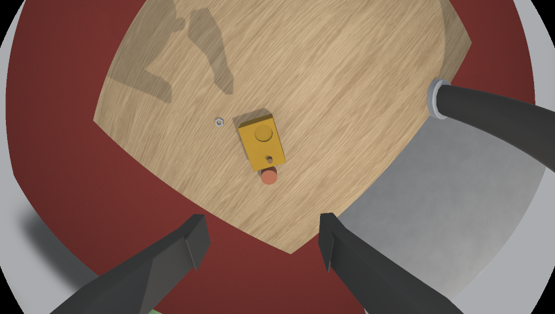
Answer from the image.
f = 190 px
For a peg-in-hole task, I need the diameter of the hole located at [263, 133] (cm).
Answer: 2.6 cm
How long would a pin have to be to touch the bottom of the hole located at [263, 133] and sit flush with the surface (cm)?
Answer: 0.4 cm
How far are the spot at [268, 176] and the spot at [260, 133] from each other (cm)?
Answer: 8.1 cm
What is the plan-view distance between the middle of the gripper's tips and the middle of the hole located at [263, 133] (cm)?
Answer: 0.4 cm
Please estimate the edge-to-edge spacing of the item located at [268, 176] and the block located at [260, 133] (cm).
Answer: 1.2 cm
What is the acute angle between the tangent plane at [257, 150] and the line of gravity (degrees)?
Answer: 90°
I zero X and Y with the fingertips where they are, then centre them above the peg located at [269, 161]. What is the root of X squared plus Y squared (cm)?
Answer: 3.7 cm
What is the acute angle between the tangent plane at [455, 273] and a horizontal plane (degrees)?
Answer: 90°
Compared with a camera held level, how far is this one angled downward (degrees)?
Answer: 67°
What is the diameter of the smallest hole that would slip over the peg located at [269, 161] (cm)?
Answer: 0.8 cm
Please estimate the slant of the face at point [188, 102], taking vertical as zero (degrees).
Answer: 90°
